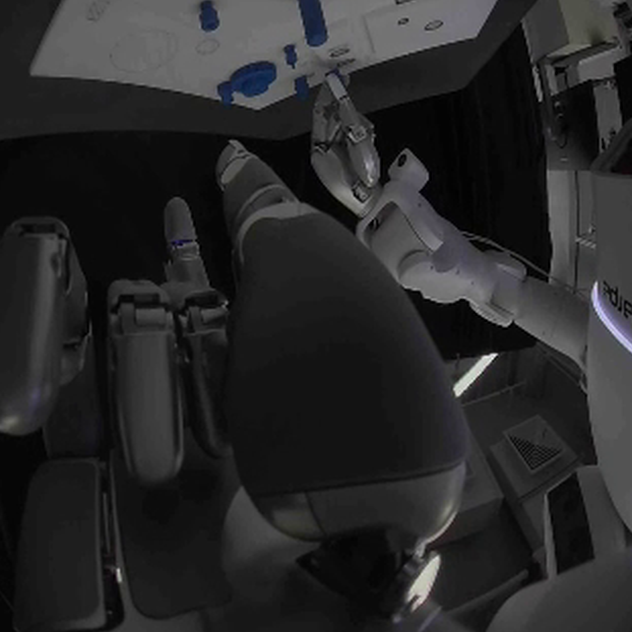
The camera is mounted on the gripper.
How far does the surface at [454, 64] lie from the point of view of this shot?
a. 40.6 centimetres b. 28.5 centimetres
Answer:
a
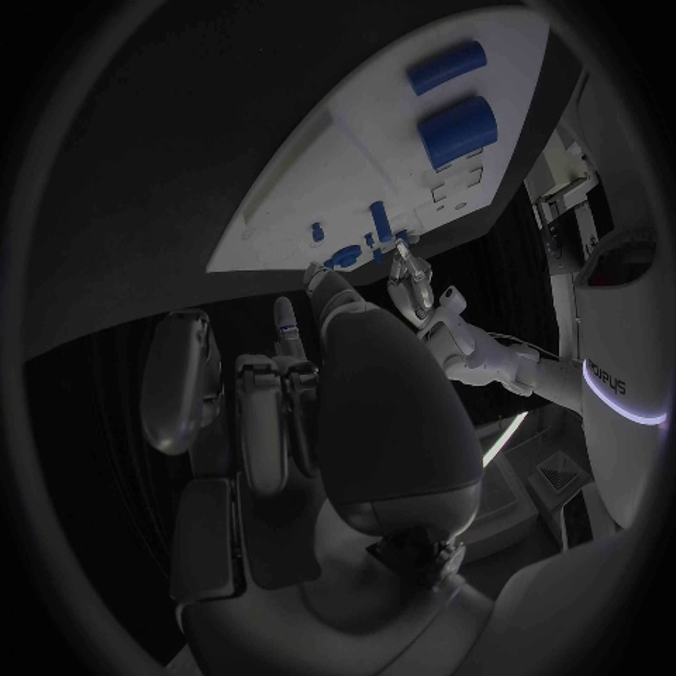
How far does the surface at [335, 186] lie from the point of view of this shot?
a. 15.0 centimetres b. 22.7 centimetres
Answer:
a
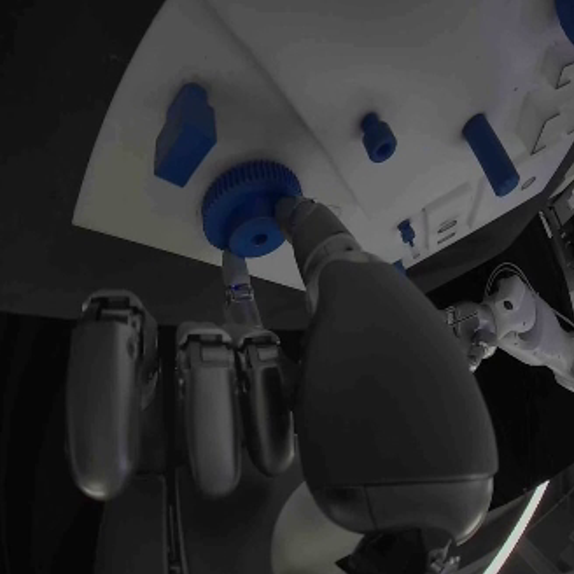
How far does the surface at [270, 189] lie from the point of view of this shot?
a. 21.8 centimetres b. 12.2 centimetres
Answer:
b
